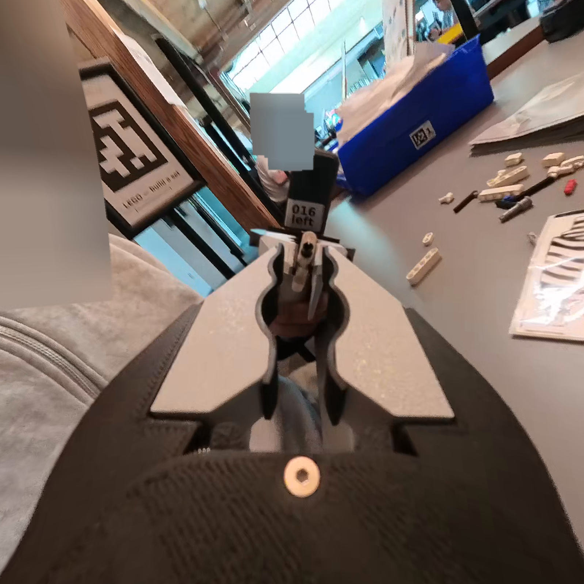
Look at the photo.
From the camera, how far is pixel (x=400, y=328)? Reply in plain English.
Pixel (x=400, y=328) lies at roughly 8.5cm from the camera.

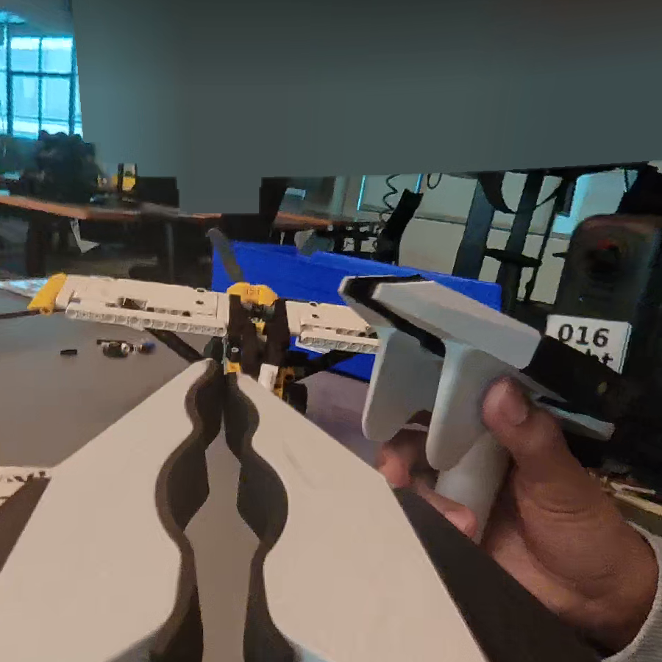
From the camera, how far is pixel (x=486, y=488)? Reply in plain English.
Pixel (x=486, y=488) lies at roughly 26.6cm from the camera.

